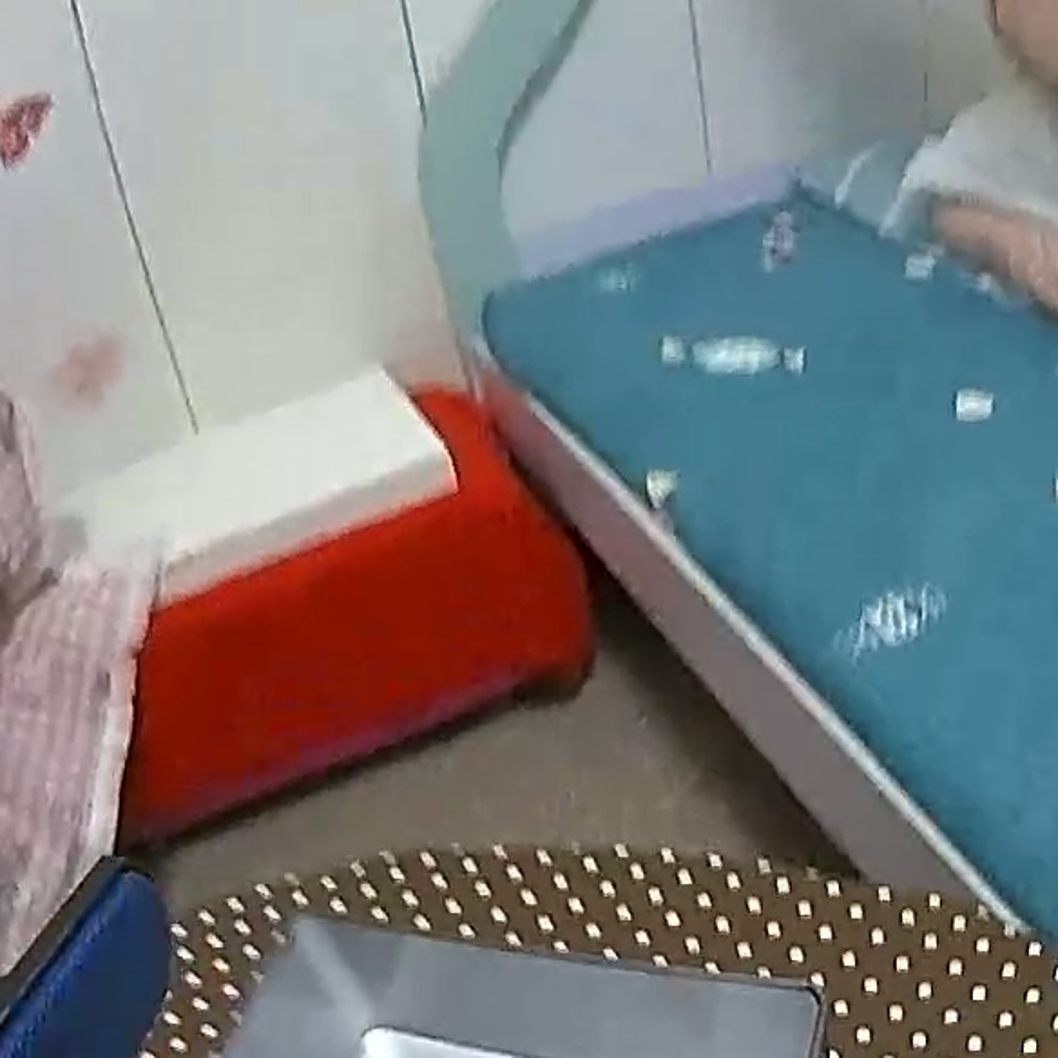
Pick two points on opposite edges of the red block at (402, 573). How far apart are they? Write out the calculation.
True size ≈ 50.9 cm
Opposite edges: (138, 669), (551, 519)
Size in the image = √((551 − 138)² + (669 − 519)²) = 439 px
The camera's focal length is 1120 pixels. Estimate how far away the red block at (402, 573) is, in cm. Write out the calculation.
Distance = focal length × true size ÷ size in the image = 1120 × 50.9 ÷ 439 = 129.9 cm
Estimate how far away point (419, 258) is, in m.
1.45
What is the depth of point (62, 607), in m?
1.13
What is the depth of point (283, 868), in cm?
128.9
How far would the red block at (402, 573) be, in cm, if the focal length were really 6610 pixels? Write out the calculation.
Distance = focal length × true size ÷ size in the image = 6610 × 50.9 ÷ 439 = 766.4 cm
